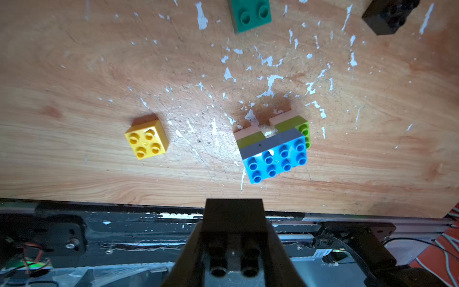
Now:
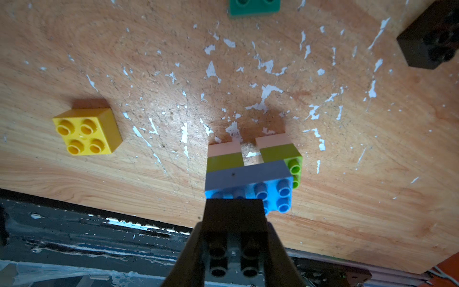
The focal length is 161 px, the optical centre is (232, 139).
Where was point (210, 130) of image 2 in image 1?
[233, 121]
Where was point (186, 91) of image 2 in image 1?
[212, 94]
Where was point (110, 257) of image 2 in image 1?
[166, 248]
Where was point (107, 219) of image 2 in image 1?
[161, 214]
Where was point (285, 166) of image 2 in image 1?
[297, 131]
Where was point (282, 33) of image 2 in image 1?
[275, 35]
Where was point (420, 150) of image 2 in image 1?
[406, 100]
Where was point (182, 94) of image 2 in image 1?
[209, 96]
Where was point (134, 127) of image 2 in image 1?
[176, 130]
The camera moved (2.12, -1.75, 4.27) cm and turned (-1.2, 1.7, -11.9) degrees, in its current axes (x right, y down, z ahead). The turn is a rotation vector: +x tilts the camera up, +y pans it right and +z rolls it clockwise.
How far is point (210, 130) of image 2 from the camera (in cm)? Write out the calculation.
Same point in image 1: (233, 121)
Lens distortion: small
Without the rotation = (233, 121) rotated by (1.2, -1.7, 11.9) degrees = (232, 118)
Parallax in x = 232 - 210 = 22 px
Pixels from centre = 232 - 232 = 0 px
Depth = (focal length * move right - pixels from centre * move ahead) / parallax = (161 * 2.12 - 0 * 4.27) / 22 = (341.32 - 0) / 22 = 341.32 / 22 = 15.5 cm
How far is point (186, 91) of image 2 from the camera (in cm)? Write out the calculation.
Same point in image 1: (212, 94)
Lens distortion: small
Without the rotation = (212, 94) rotated by (1.2, -1.7, 11.9) degrees = (217, 87)
Parallax in x = 217 - 186 = 31 px
Pixels from centre = 217 - 232 = -15 px
Depth = (focal length * move right - pixels from centre * move ahead) / parallax = (161 * 2.12 - (-15) * 4.27) / 31 = (341.32 - (-64.05)) / 31 = 405.37 / 31 = 13.1 cm
